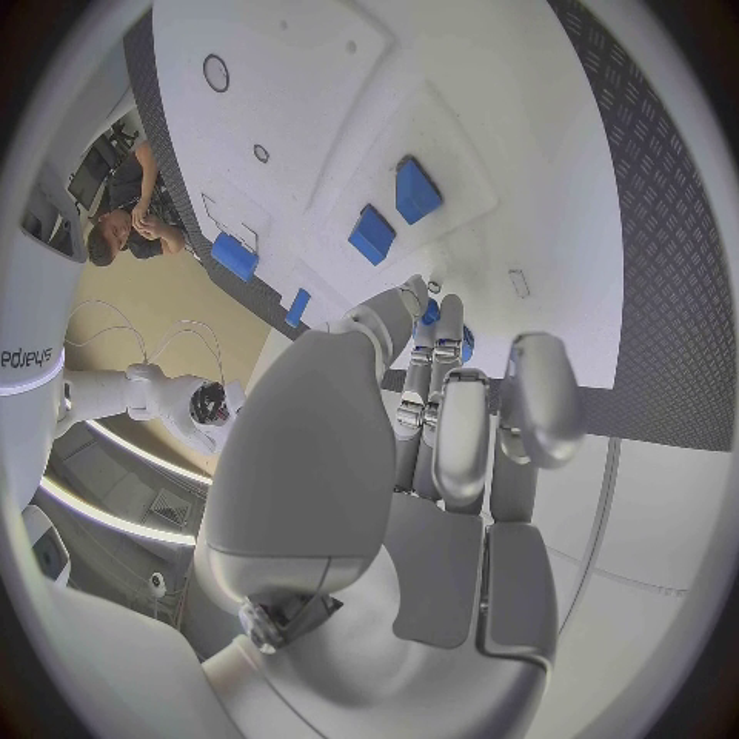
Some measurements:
I'd like to know the distance between the surface at [267, 280] and the surface at [334, 277]. (in meters)
0.173 meters
Tell me if the surface at [361, 174] is beyond 0.07 meters from the camera. Reply YES or NO.
YES
how about the surface at [501, 370], is it farther than 0.33 meters from the camera
Reply YES or NO.
NO
